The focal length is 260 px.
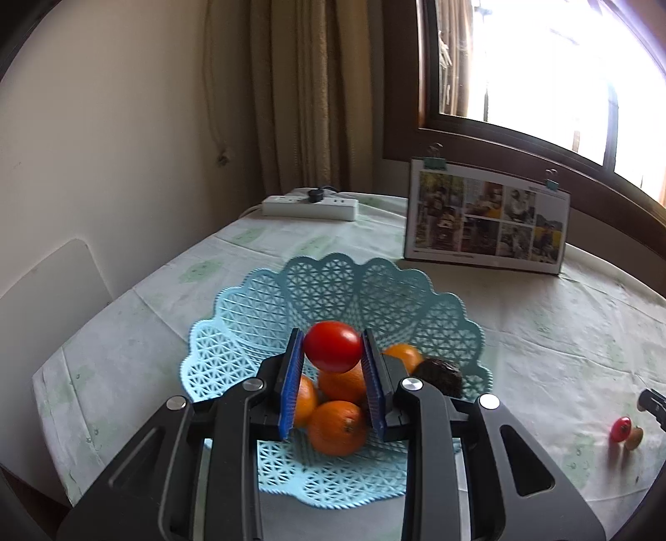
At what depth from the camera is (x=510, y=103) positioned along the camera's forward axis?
0.59 m

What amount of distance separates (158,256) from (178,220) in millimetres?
115

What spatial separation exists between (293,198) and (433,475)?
1.639 feet

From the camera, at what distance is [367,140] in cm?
68.4

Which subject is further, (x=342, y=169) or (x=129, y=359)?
(x=342, y=169)

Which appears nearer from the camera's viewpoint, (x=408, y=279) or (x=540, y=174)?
(x=408, y=279)

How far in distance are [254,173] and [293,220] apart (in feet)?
1.50

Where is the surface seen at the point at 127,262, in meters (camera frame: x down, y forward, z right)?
(-0.026, 0.507, -0.523)

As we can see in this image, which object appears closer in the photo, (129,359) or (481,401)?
(481,401)

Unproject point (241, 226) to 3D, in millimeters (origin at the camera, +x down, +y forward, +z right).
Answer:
(-87, 453, -167)

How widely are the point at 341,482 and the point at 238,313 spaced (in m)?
0.16

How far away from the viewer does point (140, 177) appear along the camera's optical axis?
474 mm

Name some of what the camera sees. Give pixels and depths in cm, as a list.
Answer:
- red tomato [332, 346]: 10.9 cm
- dark avocado [441, 376]: 13.6 cm
- light blue lattice basket [266, 316]: 22.9 cm
- clipped photo board [485, 220]: 31.3 cm
- white power strip [310, 206]: 46.3 cm

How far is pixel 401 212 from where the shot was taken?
482 mm

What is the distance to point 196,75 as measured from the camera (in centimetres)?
47.8

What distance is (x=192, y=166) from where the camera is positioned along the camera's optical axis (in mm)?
600

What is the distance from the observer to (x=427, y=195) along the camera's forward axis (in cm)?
31.9

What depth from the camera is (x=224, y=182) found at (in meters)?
0.71
